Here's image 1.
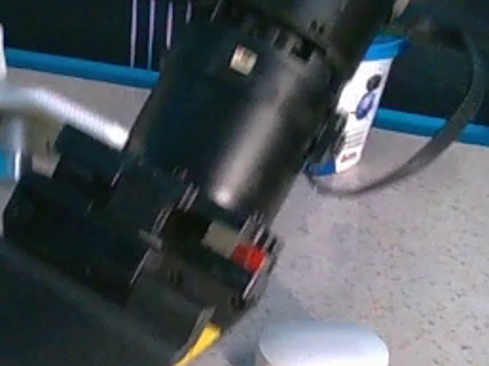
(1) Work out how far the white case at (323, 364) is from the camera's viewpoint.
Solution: 31.7 cm
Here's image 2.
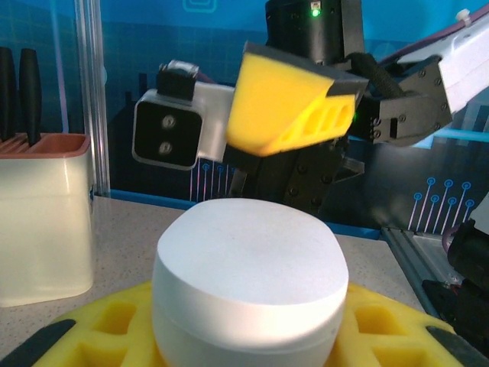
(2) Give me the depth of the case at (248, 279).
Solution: 5.1 cm
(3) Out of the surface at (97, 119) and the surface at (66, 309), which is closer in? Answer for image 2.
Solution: the surface at (66, 309)
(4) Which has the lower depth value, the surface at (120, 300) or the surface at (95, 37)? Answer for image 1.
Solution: the surface at (120, 300)
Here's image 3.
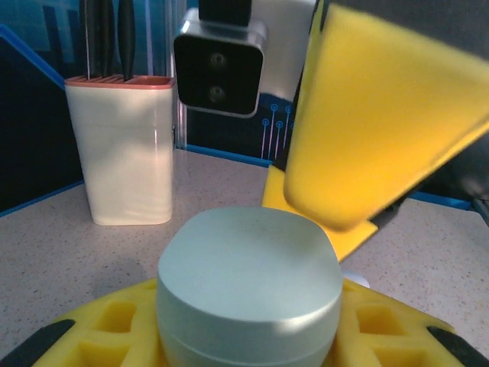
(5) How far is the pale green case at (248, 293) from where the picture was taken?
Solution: 5.0 cm
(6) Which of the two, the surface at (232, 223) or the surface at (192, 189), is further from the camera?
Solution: the surface at (192, 189)
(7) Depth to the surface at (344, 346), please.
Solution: 5.3 cm
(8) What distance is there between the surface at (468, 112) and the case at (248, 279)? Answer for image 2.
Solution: 73.3 cm
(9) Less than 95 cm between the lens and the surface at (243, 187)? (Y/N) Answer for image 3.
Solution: Y
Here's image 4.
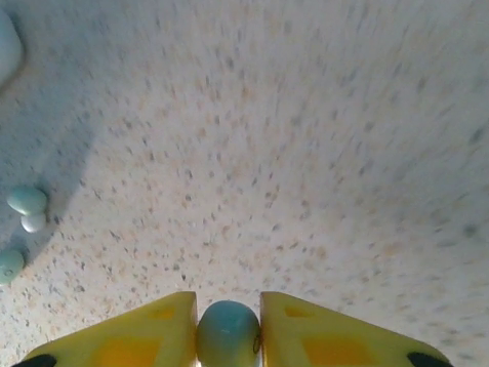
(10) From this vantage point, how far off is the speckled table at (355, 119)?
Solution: 15.2 cm
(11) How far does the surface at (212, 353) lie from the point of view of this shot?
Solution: 8.7 cm
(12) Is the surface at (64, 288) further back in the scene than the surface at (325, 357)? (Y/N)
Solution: Y
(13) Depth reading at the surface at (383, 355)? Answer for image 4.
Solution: 6.5 cm
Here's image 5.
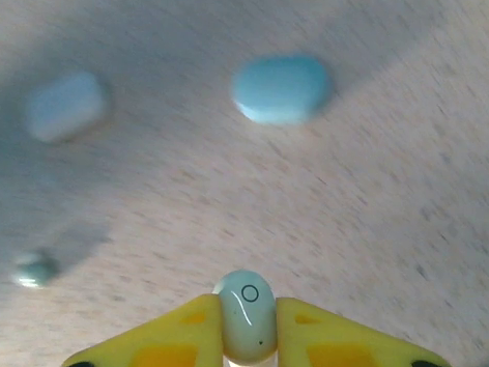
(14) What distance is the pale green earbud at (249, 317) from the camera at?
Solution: 8.9 cm
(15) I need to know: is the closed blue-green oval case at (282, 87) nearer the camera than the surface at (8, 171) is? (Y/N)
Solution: Y
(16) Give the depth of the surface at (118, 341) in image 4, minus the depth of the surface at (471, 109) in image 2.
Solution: -52.7 cm
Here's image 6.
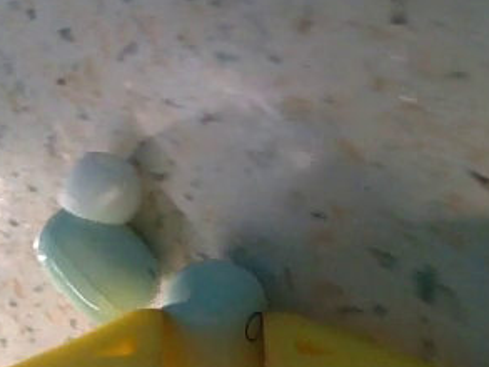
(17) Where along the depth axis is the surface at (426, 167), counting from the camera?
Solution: 8.1 cm
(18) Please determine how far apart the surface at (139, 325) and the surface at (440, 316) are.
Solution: 3.8 cm
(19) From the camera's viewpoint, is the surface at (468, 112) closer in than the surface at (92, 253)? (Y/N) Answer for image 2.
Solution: N
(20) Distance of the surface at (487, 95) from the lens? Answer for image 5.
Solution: 24.3 cm
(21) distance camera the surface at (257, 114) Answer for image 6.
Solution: 9.1 cm
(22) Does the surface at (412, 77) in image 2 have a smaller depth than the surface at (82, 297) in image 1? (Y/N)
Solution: N
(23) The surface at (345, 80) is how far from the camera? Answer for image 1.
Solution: 23.9 cm
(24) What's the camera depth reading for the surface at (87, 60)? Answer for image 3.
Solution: 38.7 cm
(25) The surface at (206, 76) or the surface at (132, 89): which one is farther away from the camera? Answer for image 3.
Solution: the surface at (132, 89)
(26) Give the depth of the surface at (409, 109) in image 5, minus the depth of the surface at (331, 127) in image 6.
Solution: 16.5 cm
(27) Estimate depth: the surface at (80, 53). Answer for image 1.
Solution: 77.0 cm
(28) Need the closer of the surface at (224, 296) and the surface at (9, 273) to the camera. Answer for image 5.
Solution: the surface at (224, 296)
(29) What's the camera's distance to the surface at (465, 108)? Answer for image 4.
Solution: 13.9 cm
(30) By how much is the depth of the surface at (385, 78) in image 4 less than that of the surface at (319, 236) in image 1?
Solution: 32.3 cm
